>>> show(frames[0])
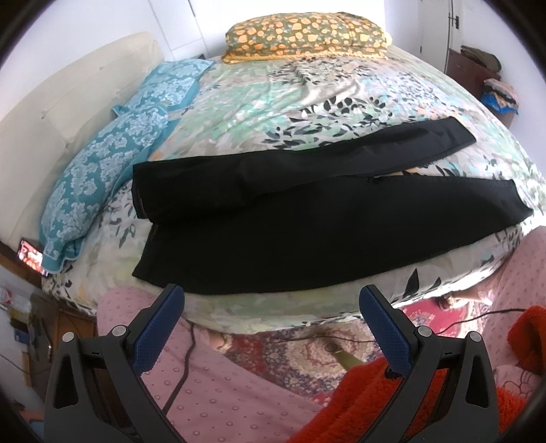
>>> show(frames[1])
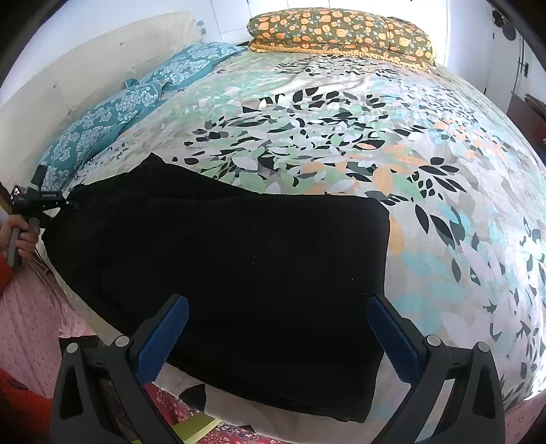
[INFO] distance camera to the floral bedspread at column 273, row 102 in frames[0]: 62.9 centimetres.
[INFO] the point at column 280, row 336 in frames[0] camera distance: 64.9 centimetres.
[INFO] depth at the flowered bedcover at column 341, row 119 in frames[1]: 32.9 centimetres.
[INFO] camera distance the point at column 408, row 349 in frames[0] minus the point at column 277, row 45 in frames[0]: -77.2 centimetres.
